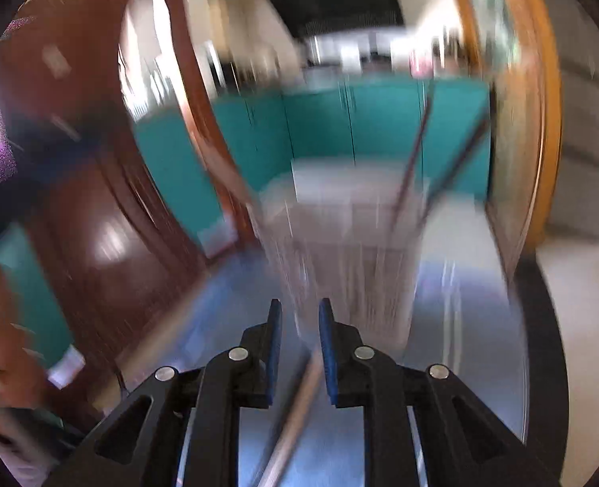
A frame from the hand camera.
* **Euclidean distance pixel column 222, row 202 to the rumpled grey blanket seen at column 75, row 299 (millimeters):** not in view
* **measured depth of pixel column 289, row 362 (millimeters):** 250
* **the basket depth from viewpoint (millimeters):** 182
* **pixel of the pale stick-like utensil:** column 293, row 421
